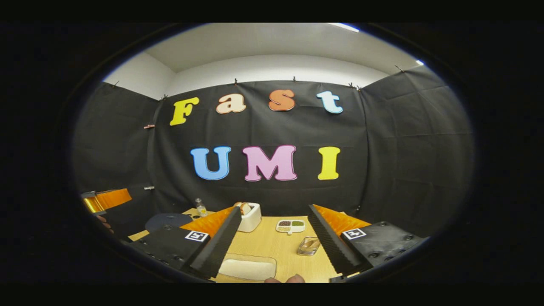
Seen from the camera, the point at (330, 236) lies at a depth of 2.9 inches.
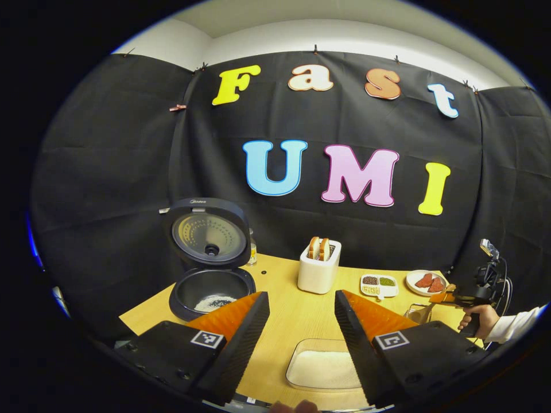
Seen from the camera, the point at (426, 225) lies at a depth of 27.9 inches.
